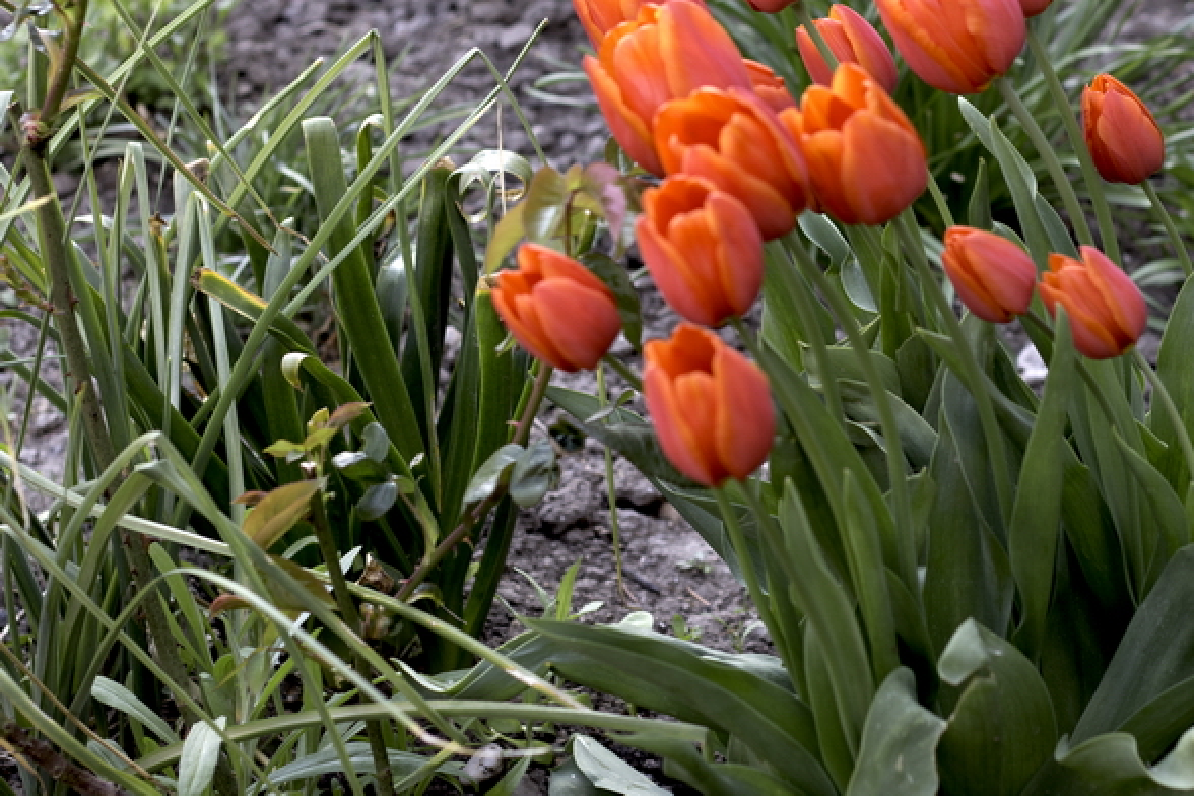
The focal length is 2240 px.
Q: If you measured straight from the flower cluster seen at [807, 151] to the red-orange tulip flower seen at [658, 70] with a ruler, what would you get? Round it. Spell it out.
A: seven centimetres
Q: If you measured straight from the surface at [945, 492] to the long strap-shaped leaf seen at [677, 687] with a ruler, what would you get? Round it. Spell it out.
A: fifteen centimetres
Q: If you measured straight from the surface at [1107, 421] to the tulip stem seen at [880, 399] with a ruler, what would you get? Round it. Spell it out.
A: fifteen centimetres
